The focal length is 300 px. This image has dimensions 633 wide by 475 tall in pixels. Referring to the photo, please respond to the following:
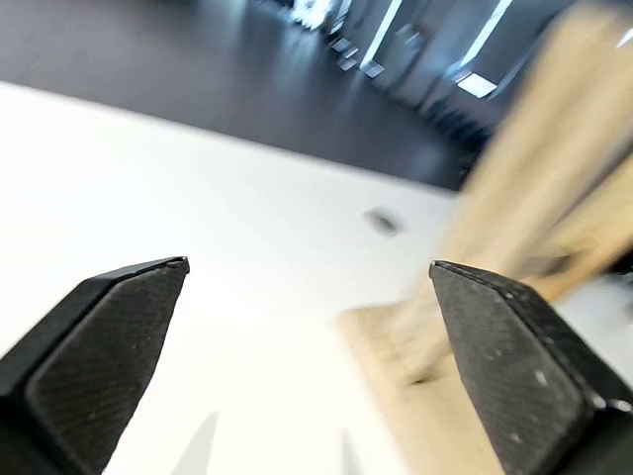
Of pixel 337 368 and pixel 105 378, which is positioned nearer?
pixel 105 378

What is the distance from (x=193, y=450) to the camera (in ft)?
0.511

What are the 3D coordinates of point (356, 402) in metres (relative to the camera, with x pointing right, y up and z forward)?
(0.027, -0.105, 0.214)

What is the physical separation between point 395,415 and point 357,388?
0.034m

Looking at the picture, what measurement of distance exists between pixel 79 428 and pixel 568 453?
8.6 cm

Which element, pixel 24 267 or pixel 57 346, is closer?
pixel 57 346

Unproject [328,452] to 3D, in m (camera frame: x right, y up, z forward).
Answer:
(0.006, -0.120, 0.182)

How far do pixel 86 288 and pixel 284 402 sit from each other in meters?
0.157

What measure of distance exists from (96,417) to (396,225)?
1.389 feet

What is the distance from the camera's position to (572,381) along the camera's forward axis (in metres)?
0.049

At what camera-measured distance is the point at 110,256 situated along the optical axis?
0.217m

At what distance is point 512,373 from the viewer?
0.204ft

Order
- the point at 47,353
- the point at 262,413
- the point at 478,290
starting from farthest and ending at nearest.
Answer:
the point at 262,413 → the point at 478,290 → the point at 47,353

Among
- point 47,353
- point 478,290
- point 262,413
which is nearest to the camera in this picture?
point 47,353

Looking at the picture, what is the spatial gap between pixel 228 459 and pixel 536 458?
6.04 inches

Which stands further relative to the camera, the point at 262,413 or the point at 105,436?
the point at 262,413

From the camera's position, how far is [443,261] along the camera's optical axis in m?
0.097

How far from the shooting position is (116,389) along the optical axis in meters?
0.066

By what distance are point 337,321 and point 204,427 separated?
5.12 inches

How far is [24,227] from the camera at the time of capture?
0.671 feet

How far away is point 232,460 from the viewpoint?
0.160m

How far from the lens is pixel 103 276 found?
0.070 m

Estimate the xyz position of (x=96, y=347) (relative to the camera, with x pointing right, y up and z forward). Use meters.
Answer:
(-0.045, -0.019, 0.060)
